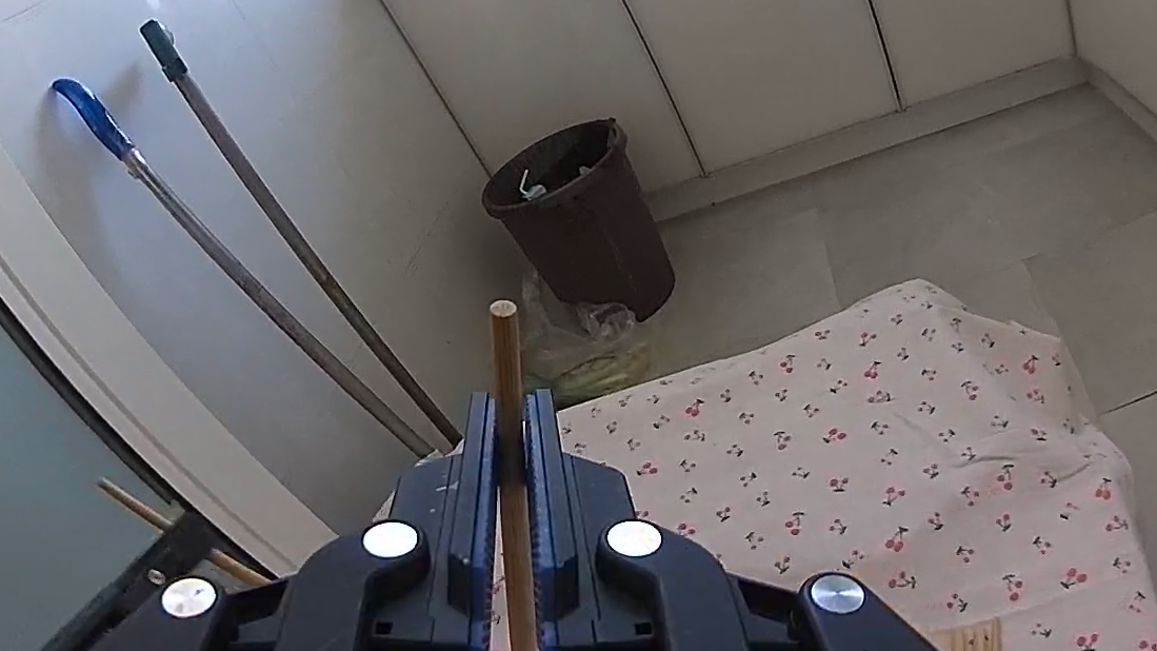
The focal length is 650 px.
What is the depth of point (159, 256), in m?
0.618
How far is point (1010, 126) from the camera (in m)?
0.931
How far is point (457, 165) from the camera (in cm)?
122.1
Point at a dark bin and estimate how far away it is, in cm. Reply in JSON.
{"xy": [591, 239], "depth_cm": 101.5}
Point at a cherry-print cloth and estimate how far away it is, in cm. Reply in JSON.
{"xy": [913, 444], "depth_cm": 37.7}
